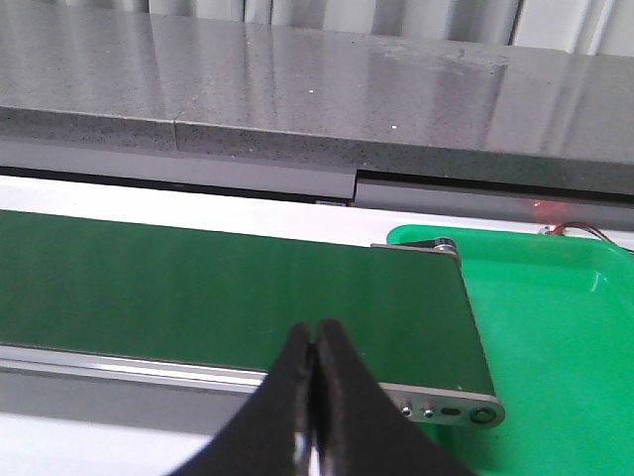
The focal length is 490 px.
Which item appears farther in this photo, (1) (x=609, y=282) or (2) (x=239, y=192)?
(2) (x=239, y=192)

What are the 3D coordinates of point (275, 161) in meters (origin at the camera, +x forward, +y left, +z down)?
(0.587, 0.046, -0.079)

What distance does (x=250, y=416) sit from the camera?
74 mm

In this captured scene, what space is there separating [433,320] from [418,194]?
277 millimetres

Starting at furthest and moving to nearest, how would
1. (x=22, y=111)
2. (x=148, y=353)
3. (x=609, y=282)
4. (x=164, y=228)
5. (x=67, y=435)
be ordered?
(x=22, y=111), (x=609, y=282), (x=164, y=228), (x=67, y=435), (x=148, y=353)

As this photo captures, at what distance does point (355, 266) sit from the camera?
1.329 ft

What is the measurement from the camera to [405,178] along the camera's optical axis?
1.987 feet

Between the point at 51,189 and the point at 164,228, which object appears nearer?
the point at 164,228

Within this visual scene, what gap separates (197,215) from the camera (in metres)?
0.573

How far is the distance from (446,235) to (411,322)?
0.194m

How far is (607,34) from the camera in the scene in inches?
40.68

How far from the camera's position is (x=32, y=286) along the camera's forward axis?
356 millimetres

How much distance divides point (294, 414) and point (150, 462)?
29.7 centimetres

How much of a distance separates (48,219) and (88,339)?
6.40 inches

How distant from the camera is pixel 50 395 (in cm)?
35.8

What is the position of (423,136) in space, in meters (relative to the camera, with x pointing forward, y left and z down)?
(0.588, -0.132, -0.108)

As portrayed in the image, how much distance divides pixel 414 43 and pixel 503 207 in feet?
1.752

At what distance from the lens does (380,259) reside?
41.7 cm

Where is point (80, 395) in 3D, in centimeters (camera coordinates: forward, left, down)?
(36.0, 17.0, 12.3)

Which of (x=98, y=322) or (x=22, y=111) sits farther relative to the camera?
(x=22, y=111)

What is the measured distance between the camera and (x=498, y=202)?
0.603 meters

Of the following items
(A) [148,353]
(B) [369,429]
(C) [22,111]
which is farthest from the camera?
(C) [22,111]

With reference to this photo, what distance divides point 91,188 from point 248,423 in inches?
23.54
